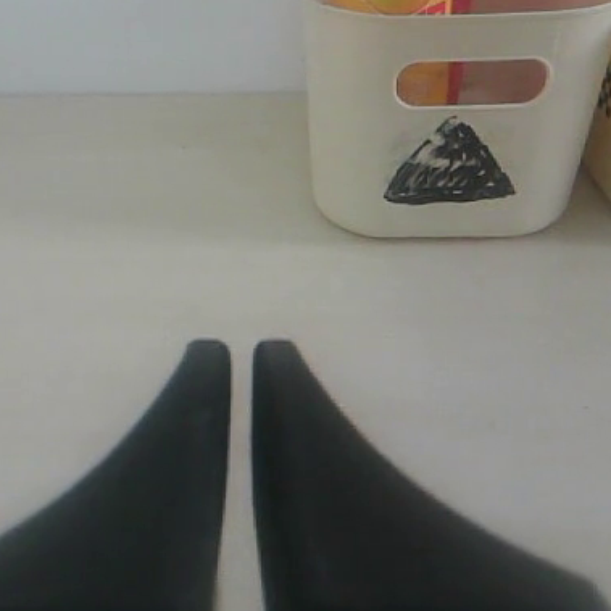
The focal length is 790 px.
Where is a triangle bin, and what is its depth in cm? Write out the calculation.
Pixel: (352, 118)
Edges: (307, 85), (606, 67)
Span in pixels = √((606 − 307)² + (85 − 67)²) = 300 px
Actual span ≈ 16.1 cm
Depth = focal length × actual span ÷ span in pixels = 790 × 16.1 ÷ 300 = 42.4 cm
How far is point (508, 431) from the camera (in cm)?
35.5
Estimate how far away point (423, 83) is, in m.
0.44
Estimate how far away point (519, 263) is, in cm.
46.3
